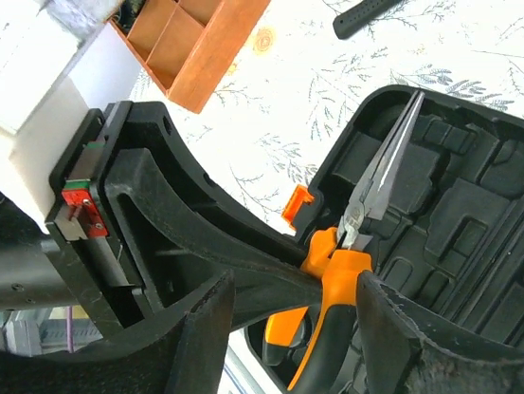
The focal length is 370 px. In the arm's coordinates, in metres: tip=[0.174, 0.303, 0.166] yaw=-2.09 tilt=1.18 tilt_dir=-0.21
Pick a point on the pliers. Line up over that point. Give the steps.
Pliers: at (337, 258)
Going straight down, the gripper lands at: (326, 282)
Error right in the picture ≈ 0.006 m
Error up in the picture ≈ 0.010 m
Picture right, in the arm's axes = (cos(yaw), sin(yaw)) = (cos(-2.09), sin(-2.09)) = (-0.496, -0.868)
Picture up, in the arm's axes = (-sin(yaw), cos(yaw)) = (0.868, -0.496)
Move = error right * picture right + error up * picture up = 0.006 * (-0.496, -0.868) + 0.010 * (0.868, -0.496) = (0.006, -0.010) m
New position = tip + move = (0.174, 0.303) + (0.006, -0.010) = (0.180, 0.293) m
Length of the move = sqrt(0.006^2 + (-0.010)^2) = 0.012 m
Lined up already (within 0.02 m)? 0.012 < 0.02, so yes
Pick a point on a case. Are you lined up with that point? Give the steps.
Case: at (487, 242)
Going straight down, the gripper lands at: (326, 282)
Error right in the picture ≈ 0.050 m
Error up in the picture ≈ 0.027 m
Picture right, in the arm's axes = (cos(yaw), sin(yaw)) = (cos(-2.09), sin(-2.09)) = (-0.496, -0.868)
Picture up, in the arm's axes = (-sin(yaw), cos(yaw)) = (0.868, -0.496)
Move = error right * picture right + error up * picture up = 0.050 * (-0.496, -0.868) + 0.027 * (0.868, -0.496) = (-0.001, -0.057) m
New position = tip + move = (0.174, 0.303) + (-0.001, -0.057) = (0.173, 0.246) m
Length of the move = sqrt((-0.001)^2 + (-0.057)^2) = 0.057 m
Lined up (within 0.02 m)? 0.057 >= 0.02, so no
